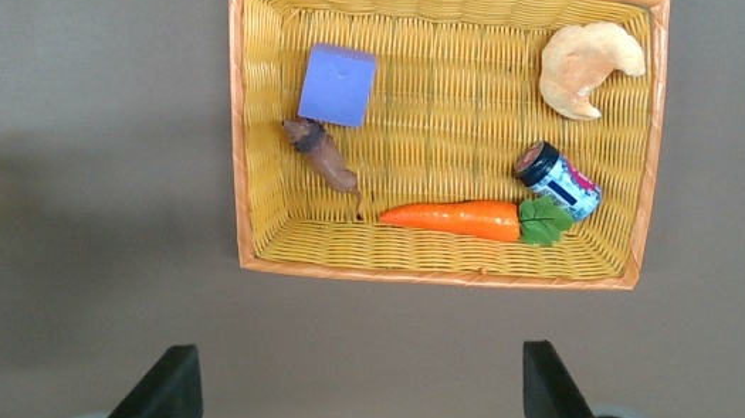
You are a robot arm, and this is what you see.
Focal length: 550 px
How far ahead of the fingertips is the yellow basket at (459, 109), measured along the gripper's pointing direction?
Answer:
405 mm
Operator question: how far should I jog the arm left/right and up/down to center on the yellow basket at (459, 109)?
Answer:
74 mm to the right, 55 mm up
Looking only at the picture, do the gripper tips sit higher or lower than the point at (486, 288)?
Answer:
lower
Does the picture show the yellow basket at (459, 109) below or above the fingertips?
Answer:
above
